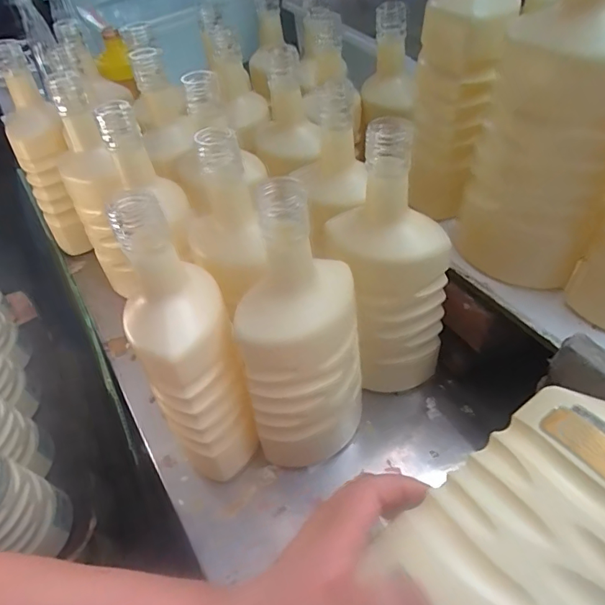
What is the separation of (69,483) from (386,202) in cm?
72.4

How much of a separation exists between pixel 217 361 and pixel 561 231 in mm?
262

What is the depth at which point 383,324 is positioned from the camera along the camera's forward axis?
1.241 ft

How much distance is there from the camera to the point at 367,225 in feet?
1.14

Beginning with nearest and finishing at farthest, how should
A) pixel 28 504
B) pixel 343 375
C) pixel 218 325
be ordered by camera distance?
pixel 218 325
pixel 343 375
pixel 28 504

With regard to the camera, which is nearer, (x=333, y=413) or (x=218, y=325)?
(x=218, y=325)

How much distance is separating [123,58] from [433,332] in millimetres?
535

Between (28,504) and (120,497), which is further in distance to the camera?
(120,497)

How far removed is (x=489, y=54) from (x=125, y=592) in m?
0.42

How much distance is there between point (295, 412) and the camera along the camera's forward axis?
345mm

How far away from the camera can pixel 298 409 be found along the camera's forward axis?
343mm

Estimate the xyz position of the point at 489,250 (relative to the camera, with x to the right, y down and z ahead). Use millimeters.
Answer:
(153, -43, 378)

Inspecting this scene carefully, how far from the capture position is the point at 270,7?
0.56 meters

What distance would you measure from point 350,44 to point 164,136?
29.5 cm

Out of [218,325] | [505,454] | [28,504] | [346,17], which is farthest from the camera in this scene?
[346,17]

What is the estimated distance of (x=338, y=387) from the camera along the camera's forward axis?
35.1 cm

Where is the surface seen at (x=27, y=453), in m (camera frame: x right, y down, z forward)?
(-0.381, 0.208, 0.637)

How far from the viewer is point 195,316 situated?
0.988 ft

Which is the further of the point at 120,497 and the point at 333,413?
the point at 120,497

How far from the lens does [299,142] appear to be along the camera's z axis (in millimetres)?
453

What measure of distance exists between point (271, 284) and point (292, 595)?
0.582 feet

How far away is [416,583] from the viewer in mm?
226

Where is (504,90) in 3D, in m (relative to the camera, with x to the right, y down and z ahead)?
(0.138, -0.144, 0.314)
